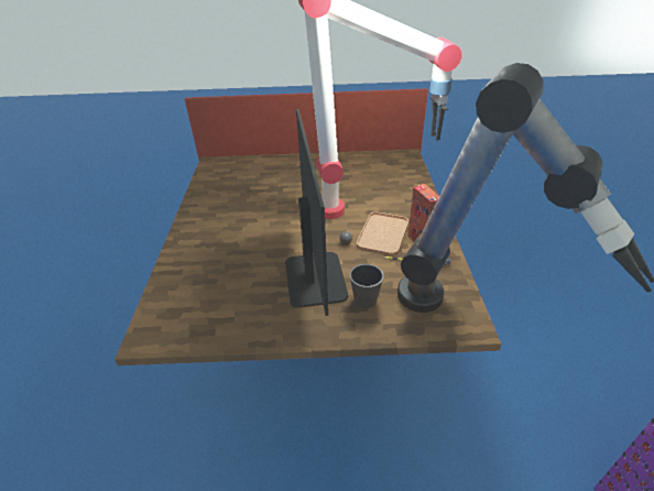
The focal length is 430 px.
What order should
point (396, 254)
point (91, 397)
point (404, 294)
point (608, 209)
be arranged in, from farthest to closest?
point (91, 397) > point (396, 254) > point (404, 294) > point (608, 209)

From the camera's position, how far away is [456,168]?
36.90 inches

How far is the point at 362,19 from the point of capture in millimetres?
1182

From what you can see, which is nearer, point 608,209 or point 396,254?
point 608,209

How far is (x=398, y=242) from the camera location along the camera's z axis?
1.44 m

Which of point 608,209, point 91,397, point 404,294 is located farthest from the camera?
point 91,397

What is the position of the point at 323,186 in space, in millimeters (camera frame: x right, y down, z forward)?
(-13, -205, 1504)

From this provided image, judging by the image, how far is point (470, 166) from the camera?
35.50 inches

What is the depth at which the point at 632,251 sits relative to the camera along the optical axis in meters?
0.92

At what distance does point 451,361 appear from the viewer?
2188mm

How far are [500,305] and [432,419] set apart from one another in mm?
859

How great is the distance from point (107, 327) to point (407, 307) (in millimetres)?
1922

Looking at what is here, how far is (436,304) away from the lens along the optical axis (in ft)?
3.90

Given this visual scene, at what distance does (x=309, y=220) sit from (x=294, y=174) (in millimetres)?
716

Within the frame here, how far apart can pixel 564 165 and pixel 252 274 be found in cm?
88.6

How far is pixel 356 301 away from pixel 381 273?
0.353ft

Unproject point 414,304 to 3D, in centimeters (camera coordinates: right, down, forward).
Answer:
(24.0, 16.1, 118.3)

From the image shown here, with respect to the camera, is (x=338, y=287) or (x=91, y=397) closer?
(x=338, y=287)

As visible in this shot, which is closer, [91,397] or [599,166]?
[599,166]

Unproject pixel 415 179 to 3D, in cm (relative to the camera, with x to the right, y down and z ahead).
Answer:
(36.0, -26.6, 175.2)

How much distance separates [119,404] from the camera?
6.731 ft

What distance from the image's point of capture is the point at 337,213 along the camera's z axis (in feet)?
5.06

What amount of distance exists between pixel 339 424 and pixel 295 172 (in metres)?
1.14
